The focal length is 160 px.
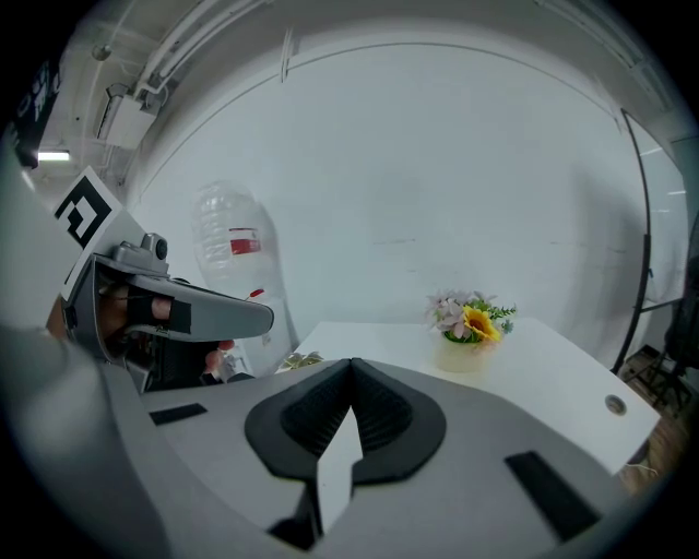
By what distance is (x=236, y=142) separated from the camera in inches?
26.90

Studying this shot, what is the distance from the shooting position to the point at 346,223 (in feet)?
2.09

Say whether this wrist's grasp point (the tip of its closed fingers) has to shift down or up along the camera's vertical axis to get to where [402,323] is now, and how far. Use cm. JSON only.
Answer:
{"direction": "down", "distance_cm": 13.5}

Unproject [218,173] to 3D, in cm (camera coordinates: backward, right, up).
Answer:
(-74.7, -81.2, 64.6)

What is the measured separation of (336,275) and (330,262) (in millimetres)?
61

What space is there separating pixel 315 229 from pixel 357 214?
7.49 inches

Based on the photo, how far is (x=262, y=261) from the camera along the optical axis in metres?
0.69

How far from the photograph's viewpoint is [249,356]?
54.3 cm

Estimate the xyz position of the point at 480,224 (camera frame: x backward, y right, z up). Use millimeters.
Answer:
(-517, 486, 204)

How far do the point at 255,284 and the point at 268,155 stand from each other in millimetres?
637

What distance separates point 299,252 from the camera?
708 millimetres

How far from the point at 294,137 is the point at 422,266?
0.82 metres

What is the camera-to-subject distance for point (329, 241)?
66.7cm

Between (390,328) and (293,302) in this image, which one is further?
(293,302)

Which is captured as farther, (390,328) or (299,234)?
(299,234)

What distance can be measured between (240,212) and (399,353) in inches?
29.94

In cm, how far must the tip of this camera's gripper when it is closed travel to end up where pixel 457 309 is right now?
29.7

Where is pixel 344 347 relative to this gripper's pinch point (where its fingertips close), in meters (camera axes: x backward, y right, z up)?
(-0.372, -0.014, -0.158)

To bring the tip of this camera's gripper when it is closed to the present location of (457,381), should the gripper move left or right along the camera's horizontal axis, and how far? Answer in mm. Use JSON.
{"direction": "right", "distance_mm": 241}

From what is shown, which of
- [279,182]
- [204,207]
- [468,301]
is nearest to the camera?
[468,301]

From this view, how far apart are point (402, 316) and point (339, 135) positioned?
805mm

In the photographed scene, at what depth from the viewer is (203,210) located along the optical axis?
18.99 inches

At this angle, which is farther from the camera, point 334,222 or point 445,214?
point 334,222

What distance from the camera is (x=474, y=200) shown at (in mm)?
505

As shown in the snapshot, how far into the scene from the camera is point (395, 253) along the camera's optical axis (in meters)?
0.61

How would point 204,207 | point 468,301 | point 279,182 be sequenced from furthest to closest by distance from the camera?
point 279,182
point 204,207
point 468,301

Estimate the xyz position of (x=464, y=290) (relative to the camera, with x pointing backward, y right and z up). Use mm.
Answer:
(-572, 442, -50)
